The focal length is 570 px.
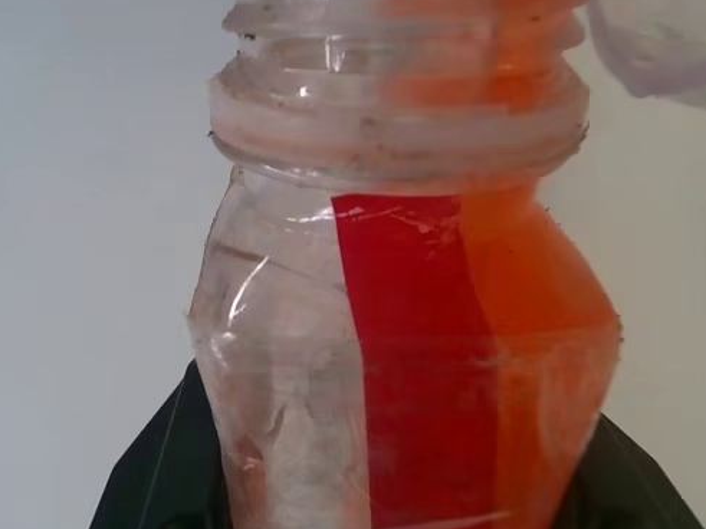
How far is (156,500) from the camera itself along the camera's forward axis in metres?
0.06

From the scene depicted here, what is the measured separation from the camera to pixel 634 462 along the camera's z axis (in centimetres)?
6.8

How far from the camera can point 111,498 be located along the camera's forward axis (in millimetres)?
60

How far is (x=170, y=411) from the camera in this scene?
6.9 cm

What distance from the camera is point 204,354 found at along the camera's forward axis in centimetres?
6.9

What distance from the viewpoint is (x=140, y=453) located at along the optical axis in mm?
64

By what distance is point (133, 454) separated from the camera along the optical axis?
0.06 m
